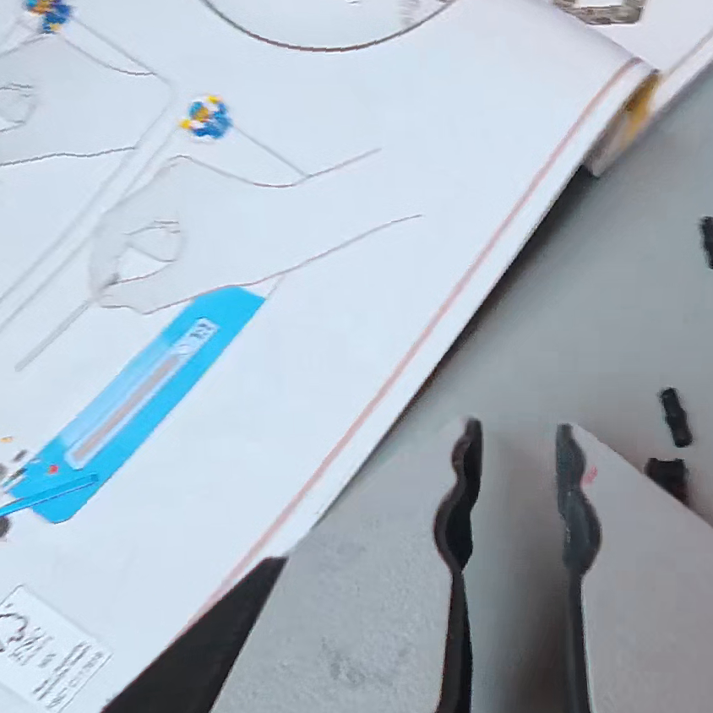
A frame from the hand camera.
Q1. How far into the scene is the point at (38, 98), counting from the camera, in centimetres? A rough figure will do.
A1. Depth: 21 cm.

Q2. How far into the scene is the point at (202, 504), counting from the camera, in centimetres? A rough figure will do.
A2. Depth: 17 cm.

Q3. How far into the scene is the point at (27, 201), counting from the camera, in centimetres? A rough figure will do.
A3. Depth: 20 cm.

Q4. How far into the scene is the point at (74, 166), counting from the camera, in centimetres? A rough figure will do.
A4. Depth: 20 cm.

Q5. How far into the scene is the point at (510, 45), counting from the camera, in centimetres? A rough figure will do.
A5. Depth: 19 cm.

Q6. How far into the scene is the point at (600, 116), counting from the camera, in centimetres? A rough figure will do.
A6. Depth: 18 cm.

